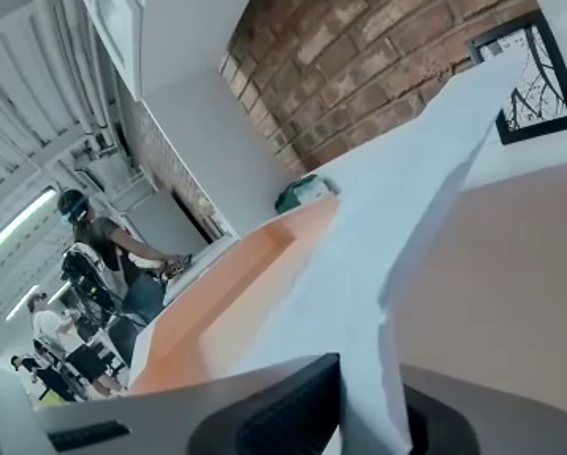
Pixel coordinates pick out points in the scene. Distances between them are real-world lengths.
straight-line distance the spot at pixel (328, 172) to the spot at pixel (349, 183): 6.8 cm
the spot at pixel (273, 130) vs the spot at pixel (252, 227) farther: the spot at pixel (273, 130)
camera proximity the spot at pixel (182, 227) vs the spot at pixel (328, 172): the spot at pixel (328, 172)
camera-to-spot at pixel (187, 40) distance: 48.5 cm
the spot at pixel (349, 183) depth: 54.8 cm
distance from camera to the spot at pixel (263, 42): 57.6 cm
range the spot at pixel (273, 130) to the spot at pixel (187, 40): 37.6 cm
